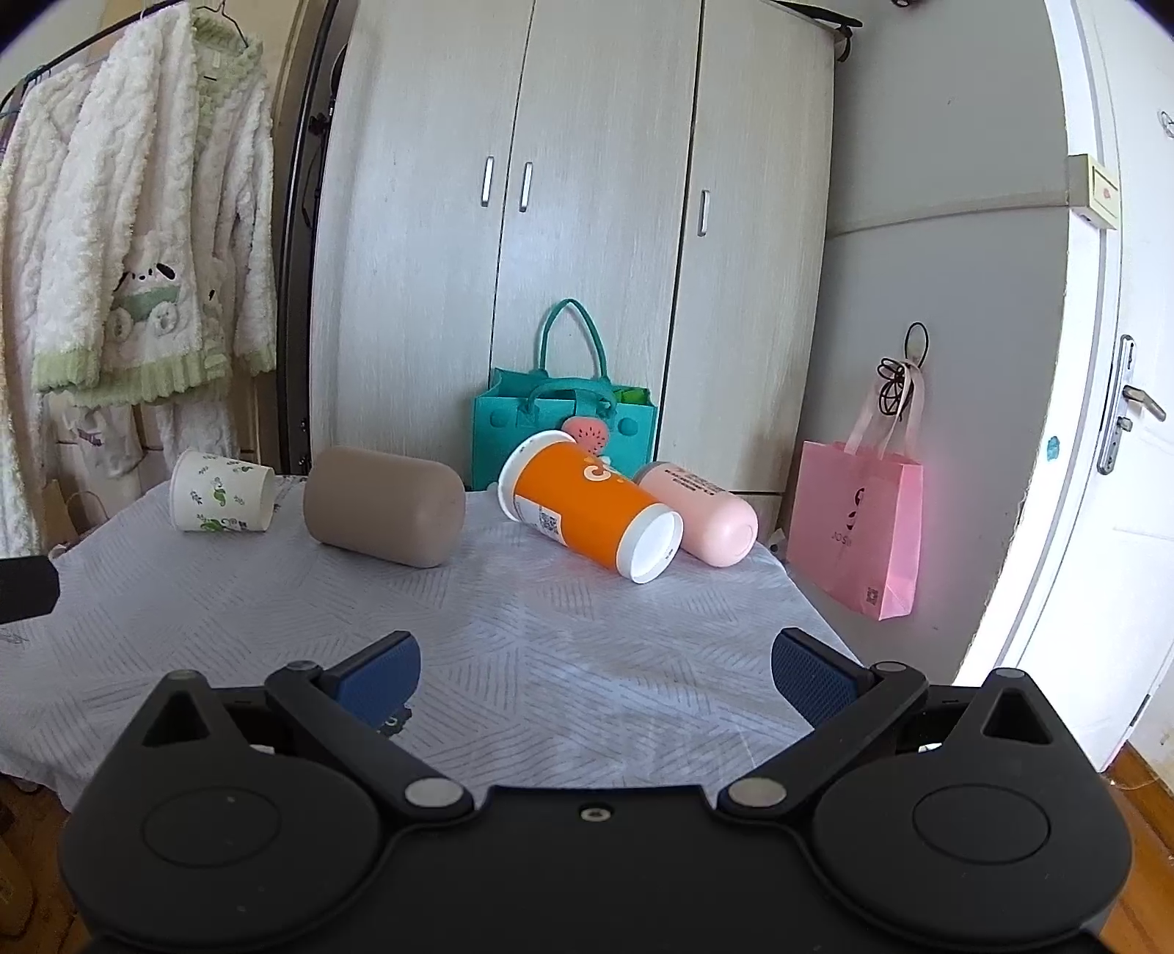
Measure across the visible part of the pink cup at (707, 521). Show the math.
Real size ~ 11.6 cm
Edge pixels: (634, 478), (752, 548)
Apparent size = sqrt((752 - 634)**2 + (548 - 478)**2) = 137 px
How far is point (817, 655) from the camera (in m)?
0.109
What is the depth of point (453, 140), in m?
0.796
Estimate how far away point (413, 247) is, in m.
0.858
